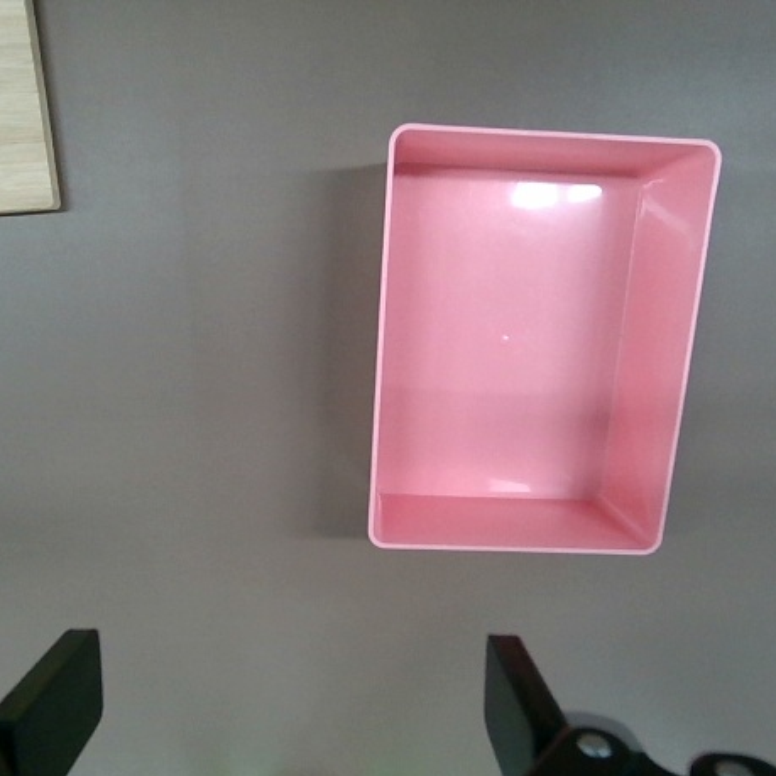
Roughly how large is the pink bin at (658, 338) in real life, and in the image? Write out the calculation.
True size ≈ 32.6 cm
Opposite edges: (531, 551), (555, 134)
Apparent size = √((555 − 531)² + (551 − 134)²) = 418 px
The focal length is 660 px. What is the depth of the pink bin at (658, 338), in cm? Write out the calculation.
Depth = focal length × true size / apparent size = 660 × 32.6 / 418 = 51.5 cm
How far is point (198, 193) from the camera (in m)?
0.56
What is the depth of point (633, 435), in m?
0.58
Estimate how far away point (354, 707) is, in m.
0.67
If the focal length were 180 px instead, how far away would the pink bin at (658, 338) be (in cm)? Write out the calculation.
Depth = focal length × true size / apparent size = 180 × 32.6 / 418 = 14.0 cm
